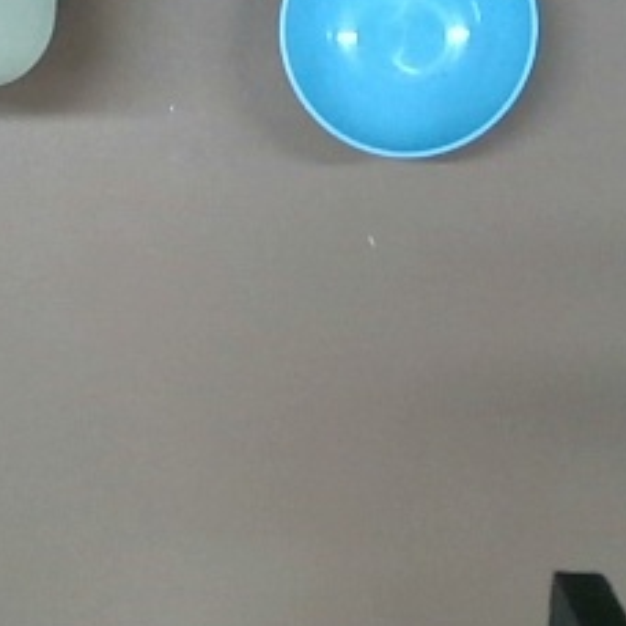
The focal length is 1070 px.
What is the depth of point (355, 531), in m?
0.647
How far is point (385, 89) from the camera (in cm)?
59.0
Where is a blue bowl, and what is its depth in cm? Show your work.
Position in the image: (407, 4)
Opposite edges: (281, 28), (536, 28)
Apparent size = 536 - 281 = 255 px
True size: about 13.8 cm
Distance from the camera = focal length * true size / apparent size = 1070 * 13.8 / 255 = 57.9 cm
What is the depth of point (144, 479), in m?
0.649
